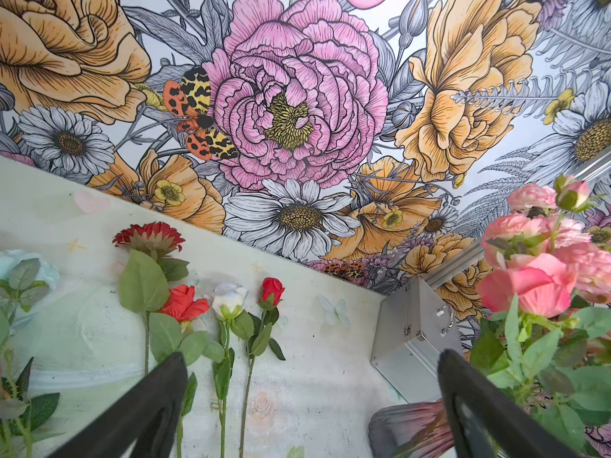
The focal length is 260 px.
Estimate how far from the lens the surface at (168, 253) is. approx. 0.480 m
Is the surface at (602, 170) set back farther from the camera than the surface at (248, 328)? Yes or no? yes
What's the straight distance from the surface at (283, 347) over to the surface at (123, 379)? approx. 0.271 m
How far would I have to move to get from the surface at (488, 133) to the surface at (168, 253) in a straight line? approx. 0.705 m
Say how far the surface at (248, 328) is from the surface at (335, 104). approx. 0.421 m
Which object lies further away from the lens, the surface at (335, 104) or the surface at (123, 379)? the surface at (335, 104)
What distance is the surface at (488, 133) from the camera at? approx. 0.552 m
